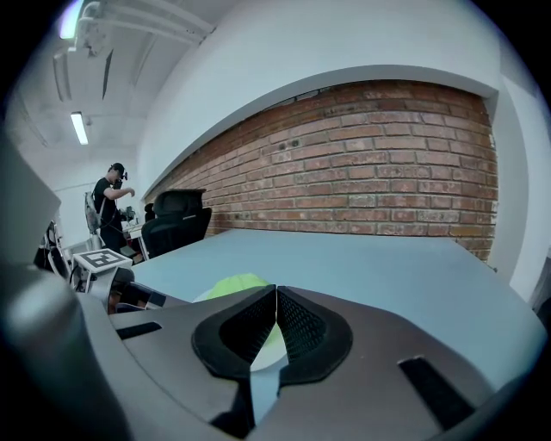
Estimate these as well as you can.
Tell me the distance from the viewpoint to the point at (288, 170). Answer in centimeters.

60.2 cm

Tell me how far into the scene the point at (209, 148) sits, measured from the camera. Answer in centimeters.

86.0 cm

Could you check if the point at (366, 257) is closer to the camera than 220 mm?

no

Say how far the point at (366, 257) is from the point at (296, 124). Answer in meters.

0.625 m

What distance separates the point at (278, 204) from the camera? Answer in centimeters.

66.9 cm

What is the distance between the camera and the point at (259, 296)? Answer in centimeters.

8.6 cm

